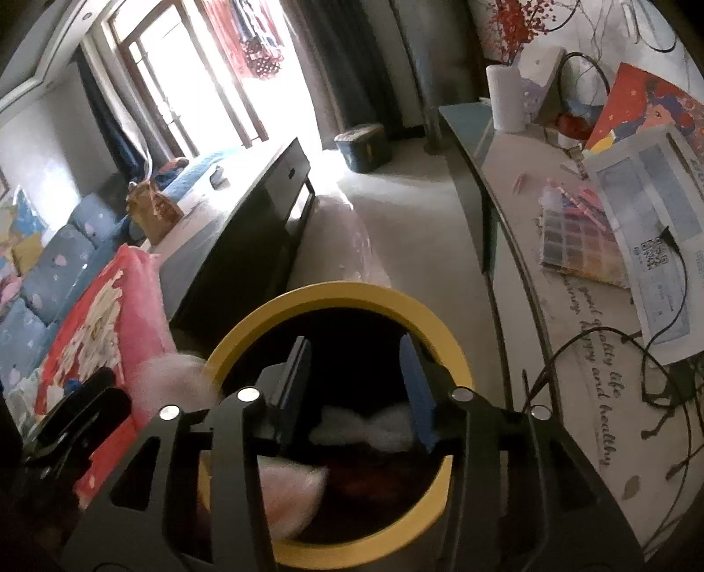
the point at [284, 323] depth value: 292 mm
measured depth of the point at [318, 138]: 1808 mm
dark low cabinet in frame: Y
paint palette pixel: [576, 238]
